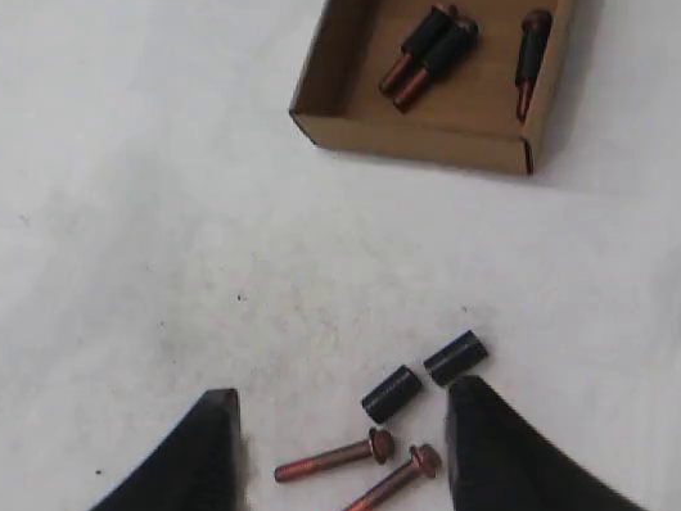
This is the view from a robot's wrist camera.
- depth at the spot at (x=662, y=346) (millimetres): 328
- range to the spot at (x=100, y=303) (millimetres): 443
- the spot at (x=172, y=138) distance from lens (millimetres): 462
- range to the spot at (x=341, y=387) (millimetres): 375
